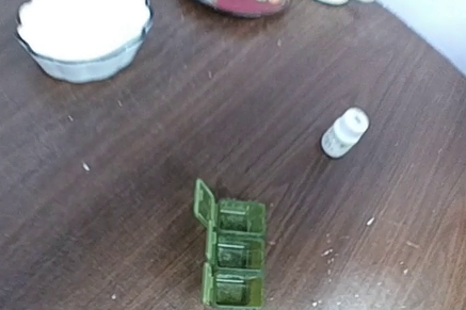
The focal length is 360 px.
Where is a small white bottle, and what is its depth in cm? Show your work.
Pixel: (347, 129)
Edge pixels: (334, 122), (355, 143)
Apparent size = √((355 − 334)² + (143 − 122)²) = 30 px
Real size ≈ 2.9 cm
Depth = focal length × real size ÷ apparent size = 360 × 2.9 ÷ 30 = 34.8 cm
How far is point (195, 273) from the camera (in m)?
0.279
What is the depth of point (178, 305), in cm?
26.3
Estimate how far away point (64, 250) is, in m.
0.257
